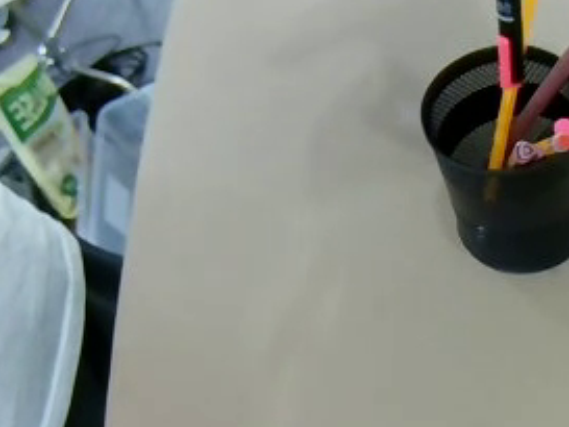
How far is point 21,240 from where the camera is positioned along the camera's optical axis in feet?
2.085

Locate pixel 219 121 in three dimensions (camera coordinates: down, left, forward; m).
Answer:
(-0.070, 0.050, 0.576)

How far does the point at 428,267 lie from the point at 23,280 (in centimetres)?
35.6

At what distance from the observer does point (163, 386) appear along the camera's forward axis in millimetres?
468

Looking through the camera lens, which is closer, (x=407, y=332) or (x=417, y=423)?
(x=417, y=423)

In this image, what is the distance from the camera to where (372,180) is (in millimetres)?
490

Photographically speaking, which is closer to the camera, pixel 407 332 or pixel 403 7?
pixel 407 332

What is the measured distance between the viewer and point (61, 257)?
2.241 feet

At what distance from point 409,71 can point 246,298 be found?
198mm

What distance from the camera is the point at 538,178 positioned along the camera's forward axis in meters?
0.339

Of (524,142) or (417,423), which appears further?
(417,423)

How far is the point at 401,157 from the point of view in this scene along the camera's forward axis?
491 millimetres

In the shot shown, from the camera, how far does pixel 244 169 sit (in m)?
0.538

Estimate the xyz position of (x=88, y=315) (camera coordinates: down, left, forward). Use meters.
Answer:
(0.091, 0.188, 0.702)

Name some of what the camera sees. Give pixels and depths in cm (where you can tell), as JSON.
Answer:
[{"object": "black marker", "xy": [503, 17]}, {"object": "black mesh pen holder", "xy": [513, 194]}, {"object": "yellow pencil", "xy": [503, 115], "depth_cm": 34.1}, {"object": "reddish-brown pen", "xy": [561, 71], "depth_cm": 32.8}]

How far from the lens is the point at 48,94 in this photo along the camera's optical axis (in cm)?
191.9

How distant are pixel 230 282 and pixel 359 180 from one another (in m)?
0.107

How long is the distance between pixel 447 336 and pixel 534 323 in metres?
0.050
